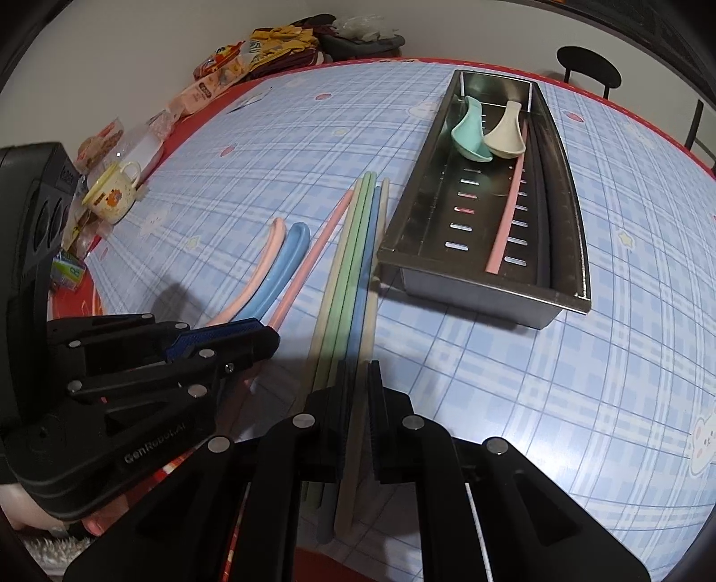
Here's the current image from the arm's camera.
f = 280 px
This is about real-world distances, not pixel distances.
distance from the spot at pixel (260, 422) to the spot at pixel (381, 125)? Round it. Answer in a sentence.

It comes to 11 inches.

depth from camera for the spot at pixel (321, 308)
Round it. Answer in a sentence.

It's 6 inches away.

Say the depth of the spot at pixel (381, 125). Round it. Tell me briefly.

About 10 inches from the camera.

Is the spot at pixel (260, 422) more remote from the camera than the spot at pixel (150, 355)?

yes

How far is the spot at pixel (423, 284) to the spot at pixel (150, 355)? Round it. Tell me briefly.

6 inches

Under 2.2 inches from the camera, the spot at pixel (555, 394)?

no

